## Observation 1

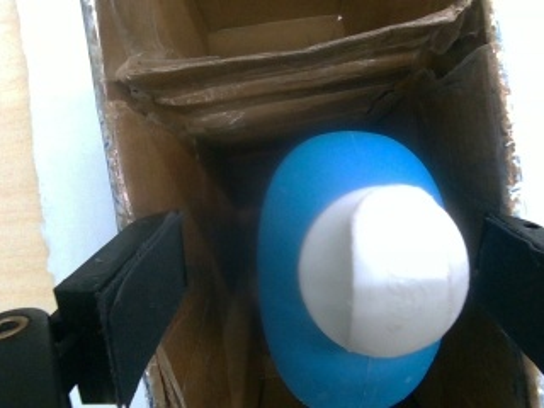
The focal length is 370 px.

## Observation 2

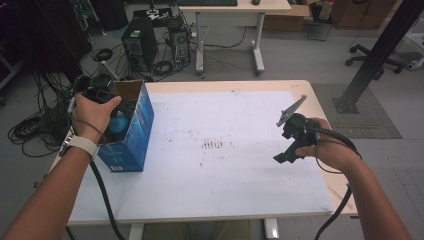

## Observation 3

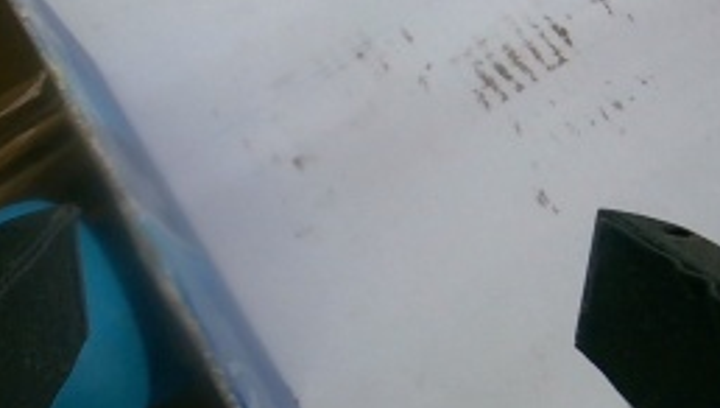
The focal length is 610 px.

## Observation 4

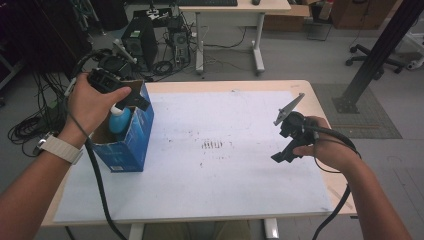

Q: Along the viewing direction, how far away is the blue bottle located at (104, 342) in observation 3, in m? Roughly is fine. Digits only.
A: 0.18
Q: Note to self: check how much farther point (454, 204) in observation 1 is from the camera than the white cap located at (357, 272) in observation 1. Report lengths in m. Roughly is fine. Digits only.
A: 0.05
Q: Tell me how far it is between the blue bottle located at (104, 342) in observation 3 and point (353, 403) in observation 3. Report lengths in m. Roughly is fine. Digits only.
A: 0.20
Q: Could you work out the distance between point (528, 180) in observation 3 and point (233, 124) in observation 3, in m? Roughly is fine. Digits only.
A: 0.18
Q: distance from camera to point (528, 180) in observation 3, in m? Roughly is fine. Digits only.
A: 0.37
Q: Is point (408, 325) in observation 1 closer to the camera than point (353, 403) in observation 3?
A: Yes
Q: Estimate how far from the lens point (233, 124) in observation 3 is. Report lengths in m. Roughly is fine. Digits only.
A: 0.36
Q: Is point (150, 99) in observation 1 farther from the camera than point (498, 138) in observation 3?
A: No
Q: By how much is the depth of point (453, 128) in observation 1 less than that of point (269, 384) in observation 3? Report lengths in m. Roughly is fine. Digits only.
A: 0.16
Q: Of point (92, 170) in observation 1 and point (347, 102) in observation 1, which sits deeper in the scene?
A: point (92, 170) in observation 1
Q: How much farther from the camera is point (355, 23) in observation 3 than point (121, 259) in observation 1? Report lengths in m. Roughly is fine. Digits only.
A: 0.30
